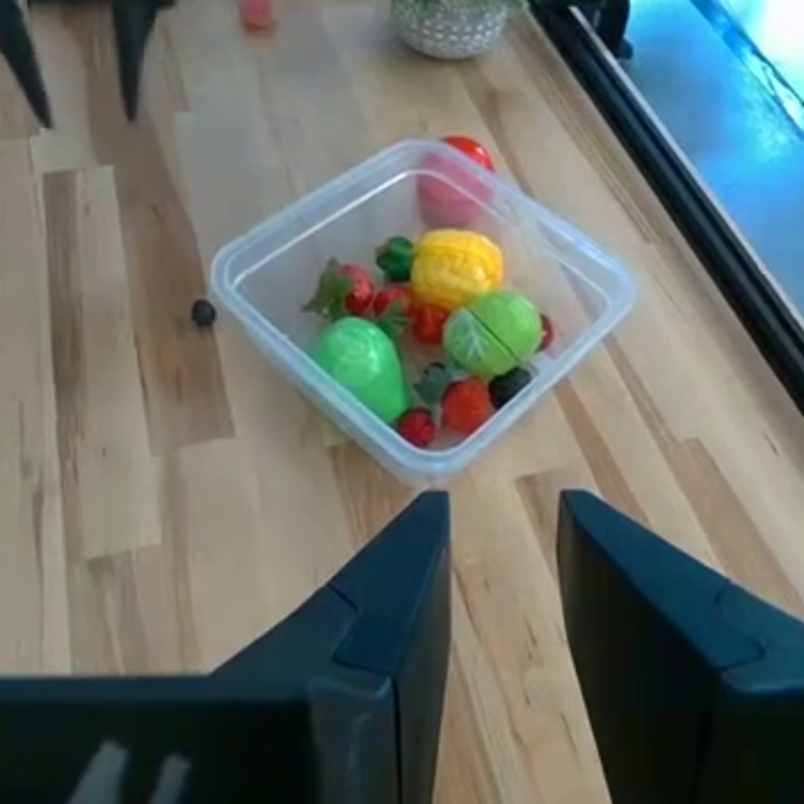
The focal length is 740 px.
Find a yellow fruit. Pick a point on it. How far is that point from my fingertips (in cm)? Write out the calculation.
Where the fingertips would meet: pixel (505, 523), depth ≈ 10.9 cm
Yellow fruit: pixel (457, 270), depth ≈ 41.3 cm
Forward = object depth - fingertip depth = 41.3 - 10.9 = 30.4 cm
Right of the fingertips ≈ 0.3 cm
Down from the fingertips ≈ -8.9 cm
Distance = sqrt(forward^2 + right^2 + down^2) = sqrt(30.4^2 + 0.3^2 + (-8.9)^2) = 31.7 cm
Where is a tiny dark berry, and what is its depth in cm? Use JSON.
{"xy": [197, 311], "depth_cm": 43.4}
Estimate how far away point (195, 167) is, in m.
0.510
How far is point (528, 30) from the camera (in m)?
0.653
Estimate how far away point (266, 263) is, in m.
0.401
